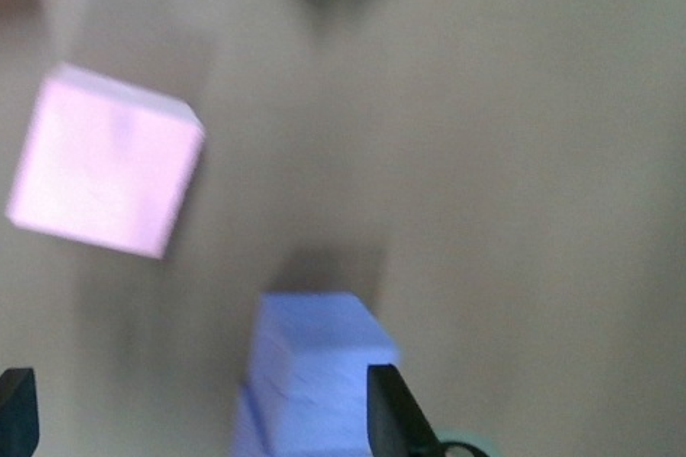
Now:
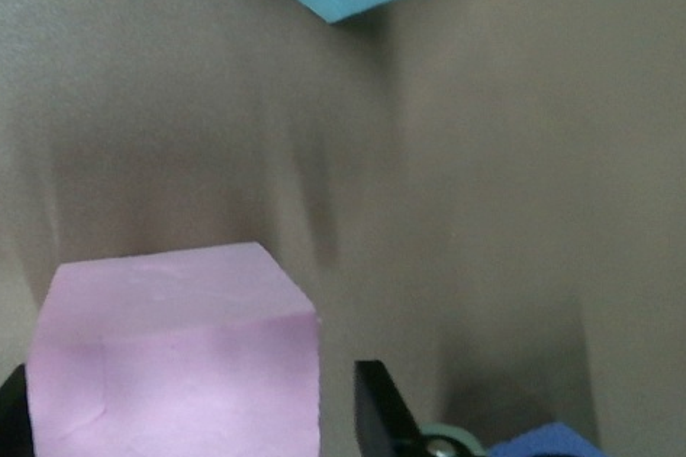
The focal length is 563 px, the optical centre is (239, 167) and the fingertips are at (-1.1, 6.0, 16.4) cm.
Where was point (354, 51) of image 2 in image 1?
[304, 14]
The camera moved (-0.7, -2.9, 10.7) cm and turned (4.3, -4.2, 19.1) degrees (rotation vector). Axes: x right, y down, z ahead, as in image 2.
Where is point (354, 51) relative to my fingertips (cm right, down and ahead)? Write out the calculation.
Match in image 1: (304, 14)
Lens distortion: small
With the camera's turn undone = (304, 14) rotated by (-4.3, 4.2, -19.1) degrees = (297, 37)
Disparity in x = 297 - 354 = -57 px
Pixels from centre = 297 - 239 = 58 px
Depth = (focal length · move right - pixels from centre · move ahead) / disparity = (563 · (-0.7) - 58 · 10.7) / (-57) = (-394.1 - 620.6) / (-57) = -1014.7 / (-57) = 17.8 cm
Right of the camera = (x - centre x) · depth / focal length = (354 - 239) · 17.8 / 563 = 3.6 cm
Down from the camera = (y - centre y) · depth / focal length = (51 - 167) · 17.8 / 563 = -3.7 cm
From the fingertips = (right, down, depth) - fingertips = (3.6, -3.7, 17.8) - (-1.1, 6.0, 16.4) = (4.7, -9.7, 1.4) cm
Between the fingers? no
